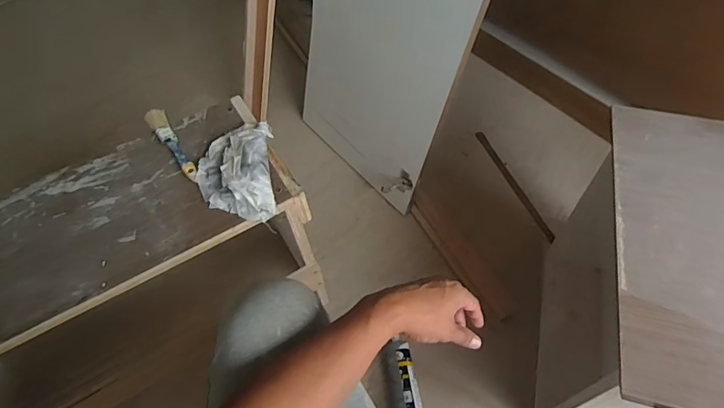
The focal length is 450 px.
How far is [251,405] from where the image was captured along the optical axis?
39.9 cm

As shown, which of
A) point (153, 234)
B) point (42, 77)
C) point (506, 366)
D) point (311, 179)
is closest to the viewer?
point (153, 234)

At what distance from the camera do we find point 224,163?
671 mm

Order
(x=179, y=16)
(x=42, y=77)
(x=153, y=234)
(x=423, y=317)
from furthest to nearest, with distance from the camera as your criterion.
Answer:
(x=179, y=16) → (x=42, y=77) → (x=153, y=234) → (x=423, y=317)

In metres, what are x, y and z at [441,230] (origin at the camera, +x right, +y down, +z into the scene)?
(0.196, 0.065, 1.096)

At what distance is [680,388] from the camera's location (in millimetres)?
491

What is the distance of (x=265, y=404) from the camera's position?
0.40m

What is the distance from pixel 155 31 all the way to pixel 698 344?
166.9 cm

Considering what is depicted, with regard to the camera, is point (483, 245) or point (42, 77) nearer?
point (483, 245)

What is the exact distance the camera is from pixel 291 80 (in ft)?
4.84

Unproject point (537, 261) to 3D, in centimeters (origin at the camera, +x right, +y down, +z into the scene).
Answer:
(40.5, 13.3, 103.0)

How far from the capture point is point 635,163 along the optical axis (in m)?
0.67

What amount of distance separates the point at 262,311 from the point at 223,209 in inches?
8.54

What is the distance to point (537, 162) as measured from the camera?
126.3 cm

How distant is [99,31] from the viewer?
1.47 metres

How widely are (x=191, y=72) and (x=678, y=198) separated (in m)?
1.43

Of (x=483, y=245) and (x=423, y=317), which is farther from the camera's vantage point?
(x=483, y=245)

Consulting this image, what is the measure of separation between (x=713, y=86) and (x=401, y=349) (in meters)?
0.86

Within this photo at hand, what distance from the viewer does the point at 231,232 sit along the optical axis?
25.55 inches

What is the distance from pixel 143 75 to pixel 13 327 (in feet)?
3.79

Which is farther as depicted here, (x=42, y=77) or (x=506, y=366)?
(x=42, y=77)

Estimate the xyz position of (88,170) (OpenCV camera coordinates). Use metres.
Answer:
(-0.430, -0.053, 0.702)

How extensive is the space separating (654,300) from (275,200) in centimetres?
51.1
